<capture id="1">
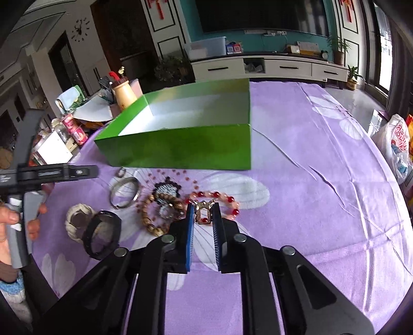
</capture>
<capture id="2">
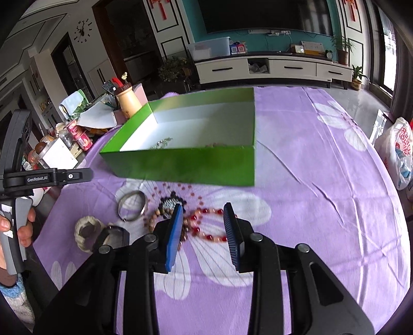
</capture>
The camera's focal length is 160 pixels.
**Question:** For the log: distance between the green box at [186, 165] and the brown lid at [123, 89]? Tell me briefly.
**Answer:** ~0.382m

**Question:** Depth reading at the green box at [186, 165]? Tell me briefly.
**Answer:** That's 0.217m.

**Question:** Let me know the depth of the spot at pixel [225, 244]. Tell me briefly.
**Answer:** About 0.173m.

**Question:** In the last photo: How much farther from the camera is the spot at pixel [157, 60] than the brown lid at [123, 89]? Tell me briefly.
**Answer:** About 2.624m further away.

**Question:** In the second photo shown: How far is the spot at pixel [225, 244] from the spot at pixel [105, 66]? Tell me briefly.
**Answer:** Best guess: 3.063m.

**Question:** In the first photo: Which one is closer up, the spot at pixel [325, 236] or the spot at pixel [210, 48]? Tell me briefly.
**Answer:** That's the spot at pixel [325, 236].

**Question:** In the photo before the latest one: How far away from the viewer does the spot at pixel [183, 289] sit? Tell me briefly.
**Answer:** Depth: 0.125m.

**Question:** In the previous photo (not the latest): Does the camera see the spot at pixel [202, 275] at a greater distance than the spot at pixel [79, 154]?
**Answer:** No.

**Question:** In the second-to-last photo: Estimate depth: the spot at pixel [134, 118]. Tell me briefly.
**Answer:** 0.354m.

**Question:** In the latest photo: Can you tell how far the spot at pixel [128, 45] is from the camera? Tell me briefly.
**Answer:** Estimated at 2.732m.

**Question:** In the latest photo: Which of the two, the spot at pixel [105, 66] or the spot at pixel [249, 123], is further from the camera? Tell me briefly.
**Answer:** the spot at pixel [105, 66]

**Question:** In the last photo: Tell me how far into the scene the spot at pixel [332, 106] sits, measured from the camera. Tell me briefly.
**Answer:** About 0.319m.

